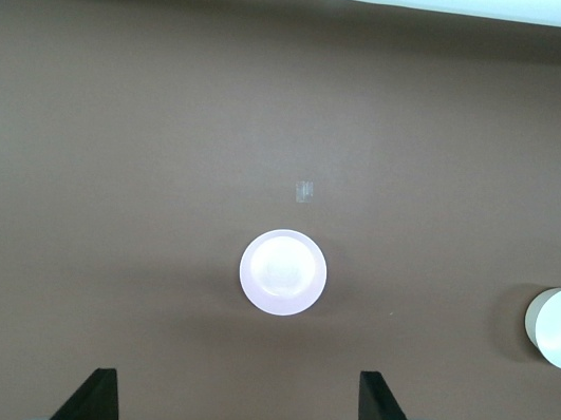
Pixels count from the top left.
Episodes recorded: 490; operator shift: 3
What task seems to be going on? The gripper seems to be positioned to pick up or move a round white item on the table.
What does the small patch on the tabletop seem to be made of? It looks like a piece of clear tape.
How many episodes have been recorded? 490 episodes
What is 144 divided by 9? 144 divided by 9 is 16.
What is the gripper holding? The gripper isn't holding anything.
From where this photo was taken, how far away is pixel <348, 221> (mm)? 596
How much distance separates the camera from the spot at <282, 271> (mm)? 595
